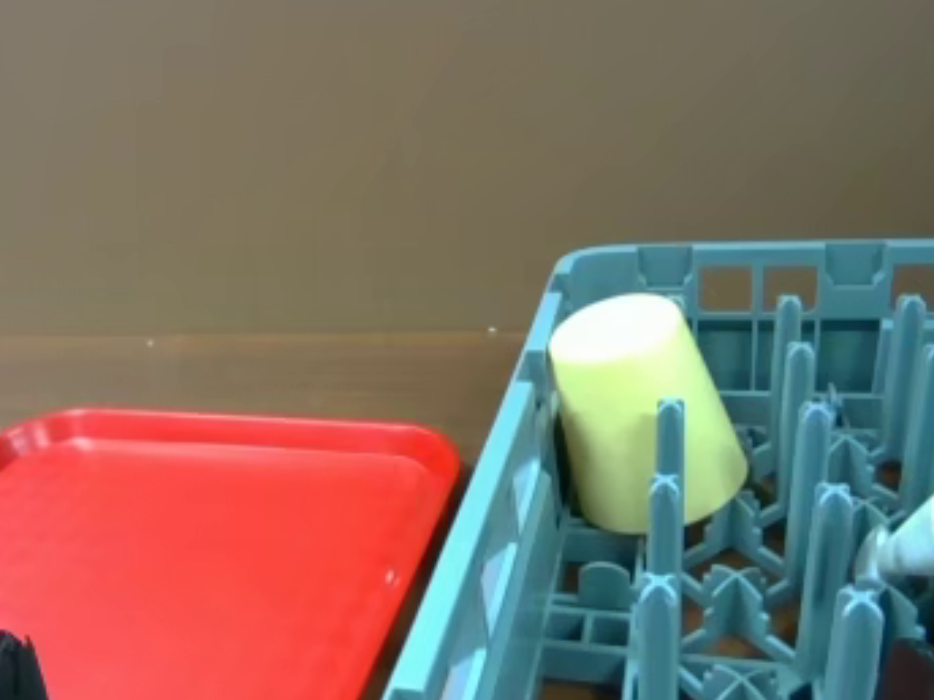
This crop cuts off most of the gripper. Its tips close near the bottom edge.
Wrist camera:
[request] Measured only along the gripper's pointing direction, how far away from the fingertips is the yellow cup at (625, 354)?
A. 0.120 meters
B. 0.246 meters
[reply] B
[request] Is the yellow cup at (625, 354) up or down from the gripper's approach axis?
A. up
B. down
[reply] B
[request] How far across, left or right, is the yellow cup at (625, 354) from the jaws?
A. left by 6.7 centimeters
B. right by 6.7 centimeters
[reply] B
